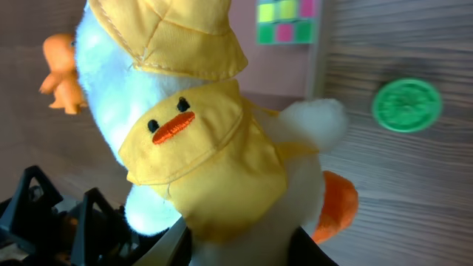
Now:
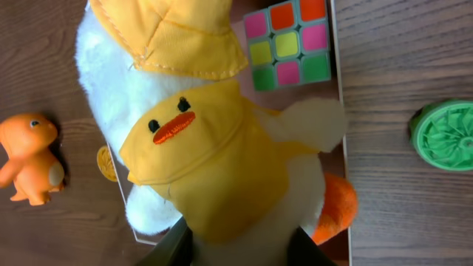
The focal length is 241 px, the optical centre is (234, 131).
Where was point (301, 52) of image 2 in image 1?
[296, 18]
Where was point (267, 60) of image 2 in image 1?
[270, 19]
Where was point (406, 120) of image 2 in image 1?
[374, 89]
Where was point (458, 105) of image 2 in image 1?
[410, 80]
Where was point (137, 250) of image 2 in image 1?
hidden
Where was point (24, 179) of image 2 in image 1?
[62, 92]
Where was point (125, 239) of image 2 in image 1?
hidden
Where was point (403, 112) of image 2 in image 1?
[373, 82]
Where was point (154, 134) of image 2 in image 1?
moved
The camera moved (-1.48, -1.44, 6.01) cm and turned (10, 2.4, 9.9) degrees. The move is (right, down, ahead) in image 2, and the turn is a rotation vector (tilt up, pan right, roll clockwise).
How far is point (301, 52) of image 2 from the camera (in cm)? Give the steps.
Same point in image 1: (296, 18)
Lens distortion: small
With the camera's turn undone = (296, 18) rotated by (-10, -2.4, -9.9) degrees = (266, 59)
Shift in x = 266 − 301 = -35 px
Pixels from centre = 266 − 234 = 32 px
Depth = (focal length × move right − pixels from centre × move ahead) / shift = (241 × (-1.48) − 32 × 6.01) / (-35) = (-356.68 − 192.32) / (-35) = -549 / (-35) = 15.7 cm
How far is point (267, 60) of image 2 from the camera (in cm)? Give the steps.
Same point in image 1: (270, 19)
Lens distortion: small
With the camera's turn undone = (270, 19) rotated by (-10, -2.4, -9.9) degrees = (243, 64)
Shift in x = 243 − 267 = -24 px
Pixels from centre = 243 − 234 = 9 px
Depth = (focal length × move right − pixels from centre × move ahead) / shift = (241 × (-1.48) − 9 × 6.01) / (-24) = (-356.68 − 54.09) / (-24) = -410.77 / (-24) = 17.1 cm
